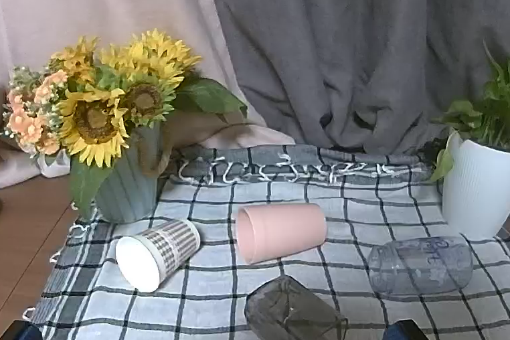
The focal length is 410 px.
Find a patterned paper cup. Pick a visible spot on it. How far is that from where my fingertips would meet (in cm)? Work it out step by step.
Where the fingertips would meet: pixel (211, 313), depth ≈ 13.1 cm
Patterned paper cup: pixel (157, 253), depth ≈ 47.6 cm
Forward = object depth - fingertip depth = 47.6 - 13.1 = 34.5 cm
Right of the fingertips ≈ -6.4 cm
Down from the fingertips ≈ 2.0 cm
Distance = √(forward² + right² + down²) = √(34.5² + (-6.4)² + 2.0²) = 35.1 cm
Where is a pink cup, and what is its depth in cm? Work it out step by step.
Position in the image: (281, 231)
Edges: (236, 235), (326, 229)
Span in the image = √((326 - 236)² + (235 - 229)²) = 90 px
Real span ≈ 12.0 cm
Depth = focal length × real span / span in the image = 410 × 12.0 / 90 = 54.7 cm
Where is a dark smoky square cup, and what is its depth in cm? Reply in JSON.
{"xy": [294, 326], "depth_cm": 42.5}
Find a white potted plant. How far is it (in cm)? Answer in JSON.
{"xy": [485, 181], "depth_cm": 48.2}
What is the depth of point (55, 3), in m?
0.562
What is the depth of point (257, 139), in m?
0.742
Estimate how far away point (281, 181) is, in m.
0.695
